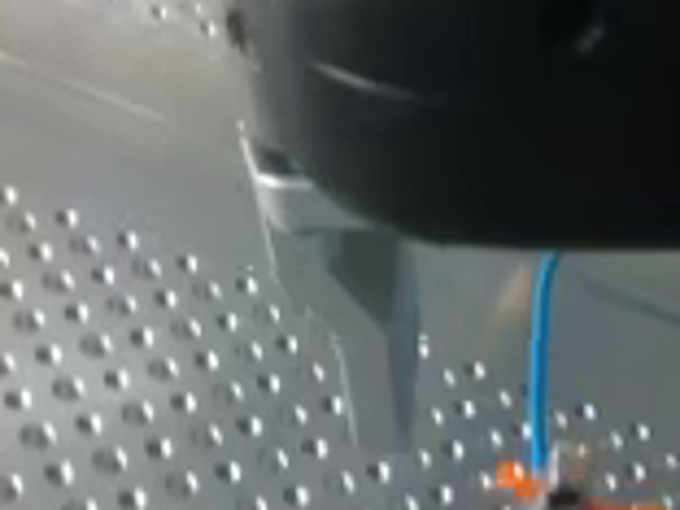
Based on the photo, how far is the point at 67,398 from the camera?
393 mm

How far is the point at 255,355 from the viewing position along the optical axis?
42.4 centimetres

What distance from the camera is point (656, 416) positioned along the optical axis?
44.7 centimetres

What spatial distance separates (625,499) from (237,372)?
12.8cm

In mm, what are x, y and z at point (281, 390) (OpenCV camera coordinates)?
(-18, 41, 410)

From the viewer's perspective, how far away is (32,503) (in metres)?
0.358

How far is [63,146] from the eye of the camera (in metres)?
0.476

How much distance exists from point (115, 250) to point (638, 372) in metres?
0.183

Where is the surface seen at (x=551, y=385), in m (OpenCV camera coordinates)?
(0.071, 0.044, 0.445)

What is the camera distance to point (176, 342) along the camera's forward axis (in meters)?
0.416

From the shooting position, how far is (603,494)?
410 millimetres

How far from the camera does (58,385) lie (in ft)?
1.290

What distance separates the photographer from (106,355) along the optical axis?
40.5 cm

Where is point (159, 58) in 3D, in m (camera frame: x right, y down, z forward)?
(-0.068, -0.075, 0.533)
